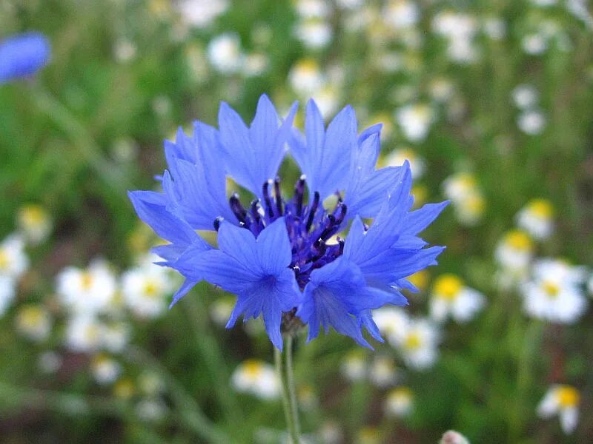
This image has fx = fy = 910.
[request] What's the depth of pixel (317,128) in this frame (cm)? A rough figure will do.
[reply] About 13cm from the camera.
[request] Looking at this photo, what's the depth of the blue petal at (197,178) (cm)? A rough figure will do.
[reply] Estimated at 12cm.
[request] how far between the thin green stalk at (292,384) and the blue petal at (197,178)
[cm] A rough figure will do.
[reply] The distance is about 3cm.
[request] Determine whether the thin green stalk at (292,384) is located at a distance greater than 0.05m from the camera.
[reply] yes
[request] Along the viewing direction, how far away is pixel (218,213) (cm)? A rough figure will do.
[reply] It's roughly 13cm from the lens.
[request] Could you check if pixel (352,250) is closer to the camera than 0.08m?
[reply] no
